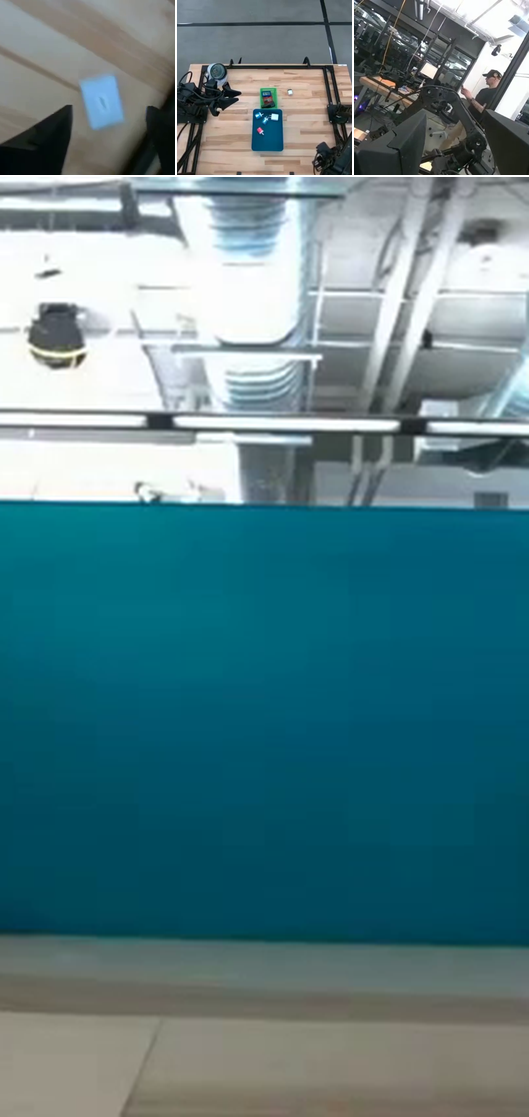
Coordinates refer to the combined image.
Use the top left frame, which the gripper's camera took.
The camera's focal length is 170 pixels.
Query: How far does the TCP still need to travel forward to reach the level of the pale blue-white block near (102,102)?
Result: 7.1 centimetres
